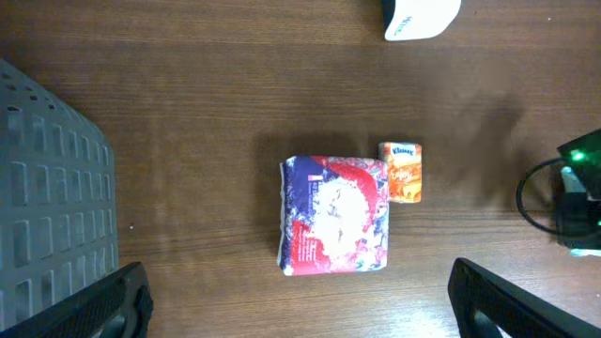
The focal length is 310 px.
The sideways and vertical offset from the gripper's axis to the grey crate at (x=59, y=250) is 18 centimeters to the left and 8 centimeters down.
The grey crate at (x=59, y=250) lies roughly 23 centimeters from the fingertips.
